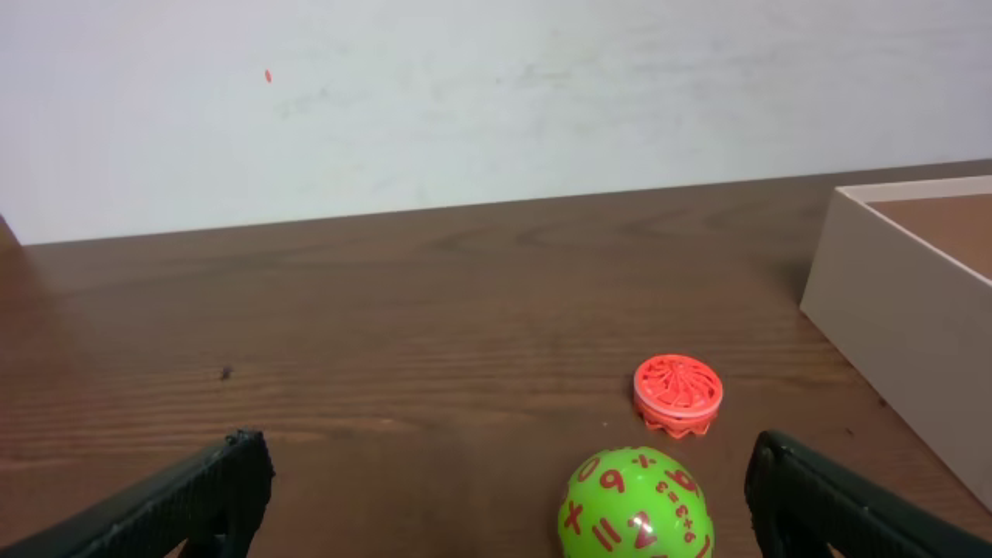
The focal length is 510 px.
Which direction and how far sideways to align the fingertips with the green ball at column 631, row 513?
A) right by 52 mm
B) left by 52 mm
A) right by 52 mm

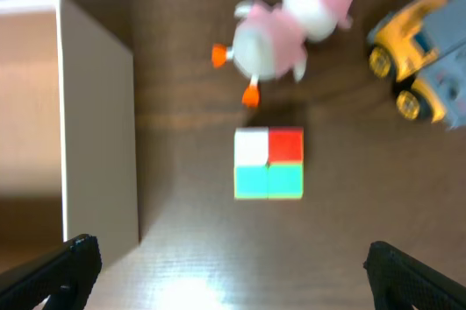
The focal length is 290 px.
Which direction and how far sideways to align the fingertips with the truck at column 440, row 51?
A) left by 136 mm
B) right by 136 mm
B) right by 136 mm

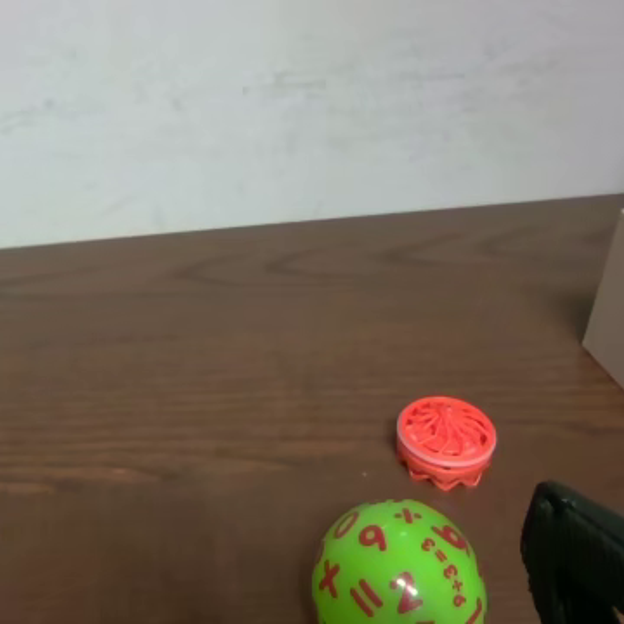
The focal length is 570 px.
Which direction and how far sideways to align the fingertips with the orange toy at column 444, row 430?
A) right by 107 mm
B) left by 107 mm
A) right by 107 mm

